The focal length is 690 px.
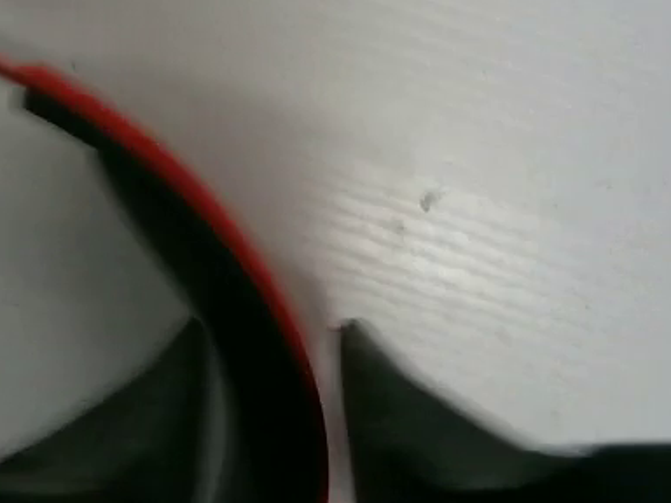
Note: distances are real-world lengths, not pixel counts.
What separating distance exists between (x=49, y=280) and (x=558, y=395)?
0.413ft

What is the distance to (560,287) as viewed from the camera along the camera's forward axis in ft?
0.563

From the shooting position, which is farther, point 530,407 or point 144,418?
point 530,407

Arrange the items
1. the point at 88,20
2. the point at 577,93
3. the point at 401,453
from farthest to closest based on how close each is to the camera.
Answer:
the point at 577,93
the point at 88,20
the point at 401,453

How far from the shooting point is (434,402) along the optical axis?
0.316 ft

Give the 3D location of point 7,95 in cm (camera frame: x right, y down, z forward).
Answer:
(-7.2, -3.4, 14.3)

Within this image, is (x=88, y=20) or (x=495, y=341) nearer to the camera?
(x=88, y=20)

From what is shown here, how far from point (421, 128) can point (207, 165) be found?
0.050 m

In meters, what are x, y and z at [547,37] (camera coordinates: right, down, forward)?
(0.049, -0.049, 0.160)

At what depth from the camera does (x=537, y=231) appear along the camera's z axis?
0.552ft

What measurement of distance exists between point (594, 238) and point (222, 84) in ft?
0.315

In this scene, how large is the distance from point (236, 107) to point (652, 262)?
0.354 ft

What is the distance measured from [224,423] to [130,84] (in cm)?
7.9

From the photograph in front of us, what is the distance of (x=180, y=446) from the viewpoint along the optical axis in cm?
8.5

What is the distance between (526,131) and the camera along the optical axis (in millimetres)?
163

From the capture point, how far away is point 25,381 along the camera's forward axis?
0.155 metres

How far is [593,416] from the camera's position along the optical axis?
0.589ft

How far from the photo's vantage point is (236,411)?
154 mm

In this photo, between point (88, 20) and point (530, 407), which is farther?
point (530, 407)

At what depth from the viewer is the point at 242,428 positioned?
155mm

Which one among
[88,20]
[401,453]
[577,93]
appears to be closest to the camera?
[401,453]

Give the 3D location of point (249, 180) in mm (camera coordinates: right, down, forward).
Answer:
(-20, -16, 155)

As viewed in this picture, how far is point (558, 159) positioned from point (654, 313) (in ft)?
0.154
